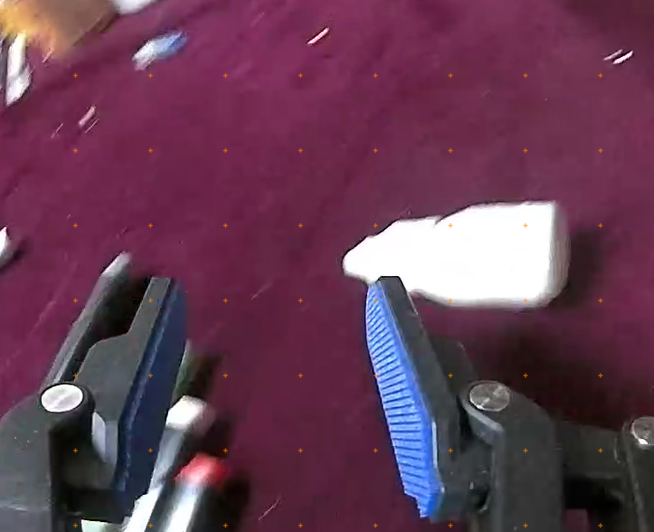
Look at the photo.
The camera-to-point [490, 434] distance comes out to 3.0 inches.
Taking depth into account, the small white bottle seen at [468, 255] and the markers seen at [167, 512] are 4.5 inches apart.
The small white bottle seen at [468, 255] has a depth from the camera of 5.8 inches.
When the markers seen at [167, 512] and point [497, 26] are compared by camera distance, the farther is point [497, 26].
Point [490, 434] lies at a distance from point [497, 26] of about 7.5 inches.
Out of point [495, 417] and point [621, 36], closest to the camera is point [495, 417].
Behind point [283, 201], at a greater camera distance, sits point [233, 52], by 2.8 inches.
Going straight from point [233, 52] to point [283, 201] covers 4.7 inches.
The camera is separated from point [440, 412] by 3.2 inches.
